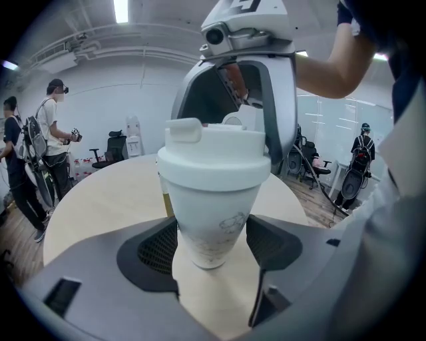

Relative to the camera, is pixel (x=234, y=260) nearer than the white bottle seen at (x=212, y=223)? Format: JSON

{"estimate": false}

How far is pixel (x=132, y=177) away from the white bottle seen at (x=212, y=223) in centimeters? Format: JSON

{"estimate_cm": 47.4}

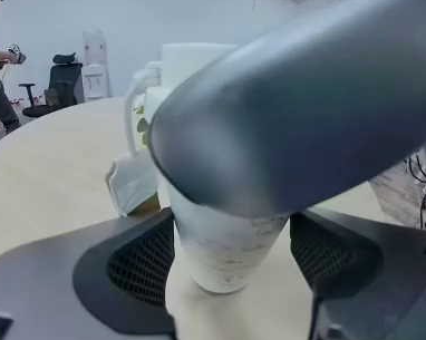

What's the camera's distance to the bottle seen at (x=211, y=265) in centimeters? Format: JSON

{"estimate_cm": 10.3}

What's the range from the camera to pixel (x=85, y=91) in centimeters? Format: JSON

{"estimate_cm": 175.5}

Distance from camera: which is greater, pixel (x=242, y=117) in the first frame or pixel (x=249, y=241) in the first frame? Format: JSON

{"estimate": "pixel (x=242, y=117) in the first frame"}

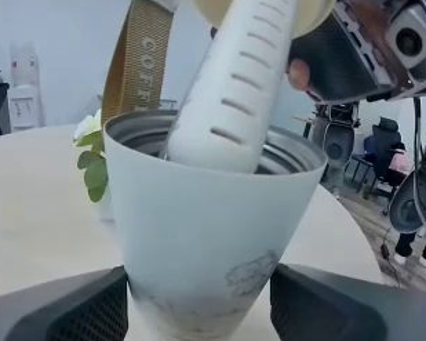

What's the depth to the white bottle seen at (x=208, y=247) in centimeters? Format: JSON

{"estimate_cm": 5.5}

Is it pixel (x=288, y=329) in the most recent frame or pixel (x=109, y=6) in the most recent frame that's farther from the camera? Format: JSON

{"estimate": "pixel (x=109, y=6) in the most recent frame"}

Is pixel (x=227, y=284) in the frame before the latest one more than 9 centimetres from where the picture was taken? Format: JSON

{"estimate": true}

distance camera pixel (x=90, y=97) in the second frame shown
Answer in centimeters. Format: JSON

{"estimate_cm": 182.0}

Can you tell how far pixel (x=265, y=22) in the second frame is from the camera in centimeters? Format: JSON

{"estimate_cm": 228.7}

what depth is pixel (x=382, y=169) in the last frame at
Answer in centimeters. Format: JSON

{"estimate_cm": 244.1}

